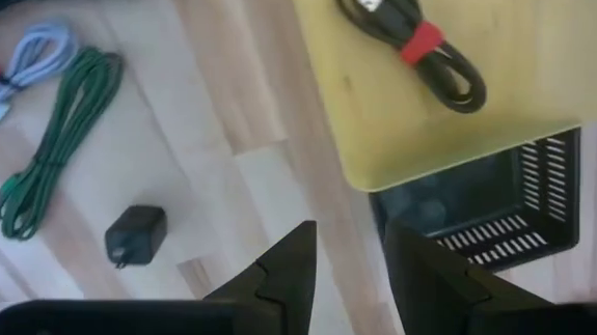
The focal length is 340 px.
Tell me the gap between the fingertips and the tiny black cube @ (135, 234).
8 in
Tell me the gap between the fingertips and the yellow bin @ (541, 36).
10 in
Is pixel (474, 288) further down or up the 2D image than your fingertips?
down
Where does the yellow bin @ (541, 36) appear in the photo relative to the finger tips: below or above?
above
